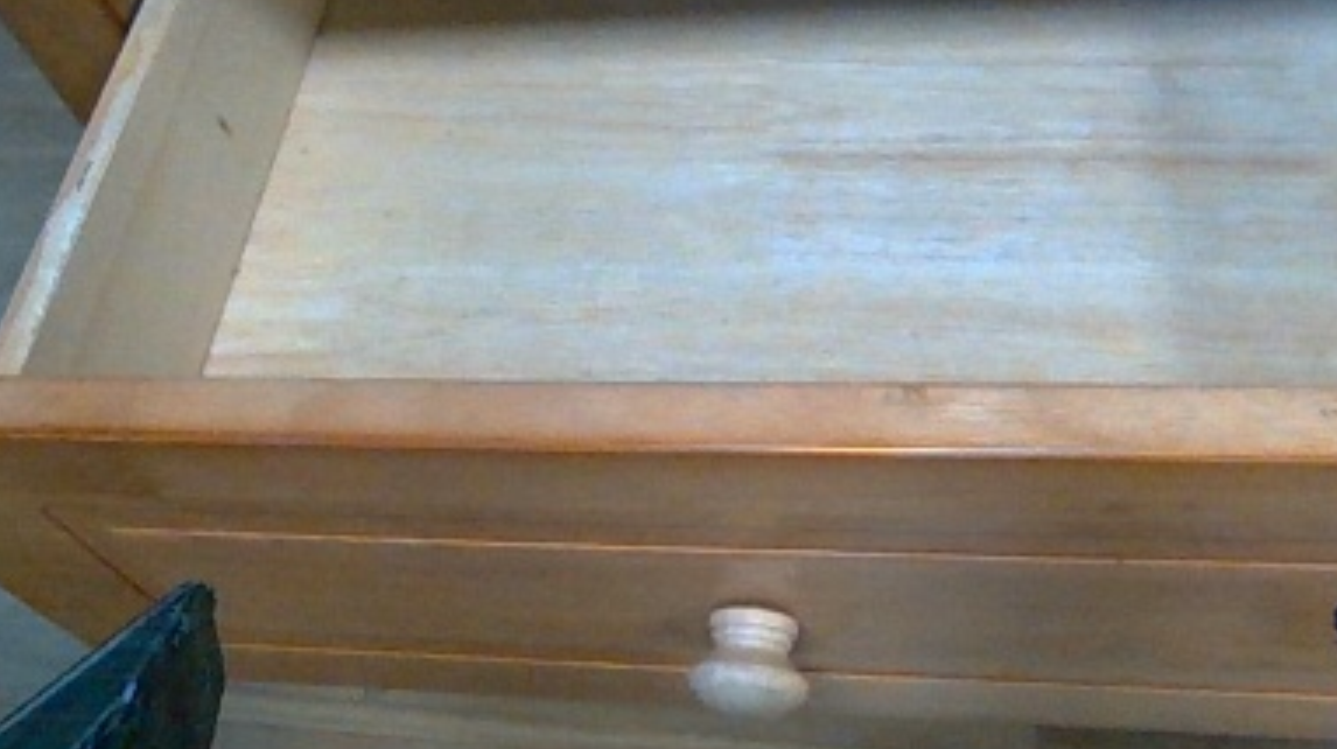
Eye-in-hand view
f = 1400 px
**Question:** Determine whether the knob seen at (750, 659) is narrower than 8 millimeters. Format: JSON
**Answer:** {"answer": false}

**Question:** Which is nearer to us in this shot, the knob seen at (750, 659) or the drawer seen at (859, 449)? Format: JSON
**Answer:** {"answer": "drawer"}

